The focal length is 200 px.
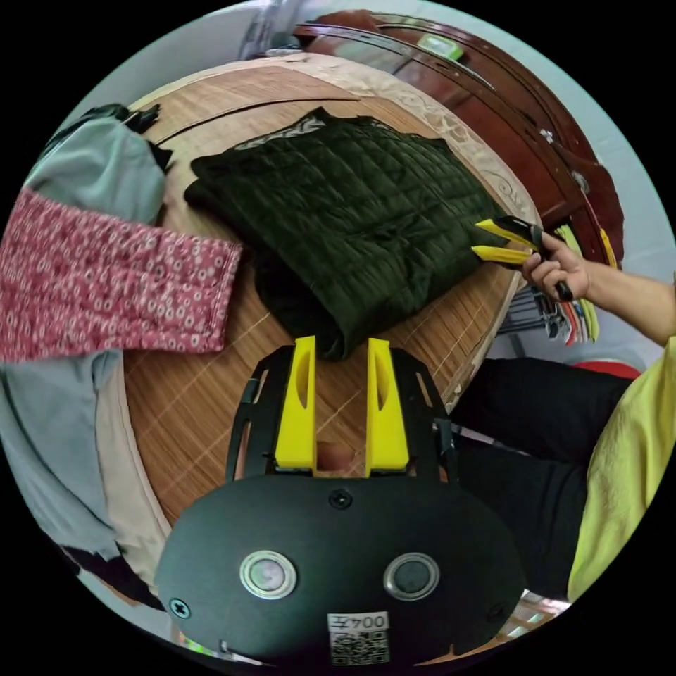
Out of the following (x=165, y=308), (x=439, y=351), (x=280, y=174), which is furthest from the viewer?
(x=439, y=351)

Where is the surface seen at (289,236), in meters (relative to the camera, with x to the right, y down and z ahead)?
(-0.048, -0.102, 0.168)

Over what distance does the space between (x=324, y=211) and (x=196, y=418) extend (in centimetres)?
26.5

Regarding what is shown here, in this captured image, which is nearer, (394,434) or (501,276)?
(394,434)

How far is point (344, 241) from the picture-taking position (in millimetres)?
195

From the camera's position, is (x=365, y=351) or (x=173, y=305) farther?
(x=365, y=351)

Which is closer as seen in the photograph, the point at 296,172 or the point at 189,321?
the point at 189,321

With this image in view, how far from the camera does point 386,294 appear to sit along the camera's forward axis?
7.61 inches

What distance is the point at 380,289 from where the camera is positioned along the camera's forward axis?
19.2 cm

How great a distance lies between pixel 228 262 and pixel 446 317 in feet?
0.94

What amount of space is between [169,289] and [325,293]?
0.501 feet

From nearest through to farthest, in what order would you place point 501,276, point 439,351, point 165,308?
point 165,308, point 439,351, point 501,276

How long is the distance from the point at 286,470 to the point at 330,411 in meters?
0.15

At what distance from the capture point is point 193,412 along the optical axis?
16.7 cm

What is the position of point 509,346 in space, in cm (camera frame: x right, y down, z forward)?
(127.7, 1.4, 117.7)

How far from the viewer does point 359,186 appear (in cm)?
21.5

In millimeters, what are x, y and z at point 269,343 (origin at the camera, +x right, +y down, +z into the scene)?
(-73, -1, 198)

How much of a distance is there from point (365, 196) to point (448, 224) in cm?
14.0

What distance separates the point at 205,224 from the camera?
186 millimetres

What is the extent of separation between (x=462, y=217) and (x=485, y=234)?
61 mm

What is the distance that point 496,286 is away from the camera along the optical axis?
0.32 meters

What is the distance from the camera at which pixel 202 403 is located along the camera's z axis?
0.561 feet

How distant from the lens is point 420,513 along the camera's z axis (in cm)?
4.1
